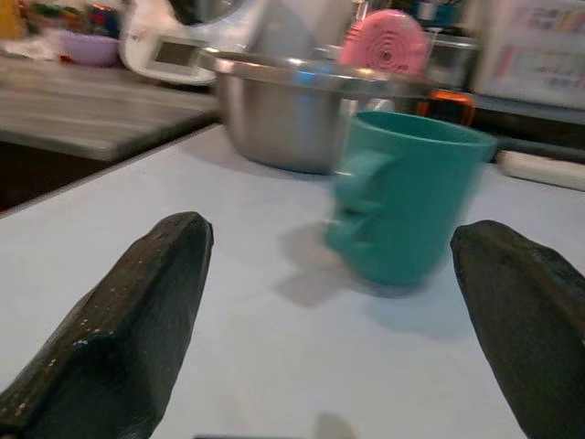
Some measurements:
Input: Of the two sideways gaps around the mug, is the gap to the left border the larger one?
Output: Yes.
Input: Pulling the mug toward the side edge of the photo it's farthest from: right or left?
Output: Left.
